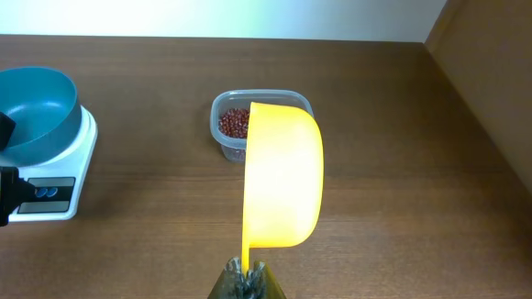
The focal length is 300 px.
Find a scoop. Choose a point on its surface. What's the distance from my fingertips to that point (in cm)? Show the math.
Where the fingertips would meet: pixel (249, 273), depth ≈ 9.5 cm
Scoop: pixel (284, 163), depth ≈ 10.3 cm
Forward = object depth - fingertip depth = 10.3 - 9.5 = 0.8 cm
Right of the fingertips ≈ 1.2 cm
Down from the fingertips ≈ -3.5 cm
Straight-line distance = √(forward² + right² + down²) = √(0.8² + 1.2² + (-3.5)²) = 3.8 cm
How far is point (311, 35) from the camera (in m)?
0.739
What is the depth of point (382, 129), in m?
0.567
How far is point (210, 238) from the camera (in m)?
0.418
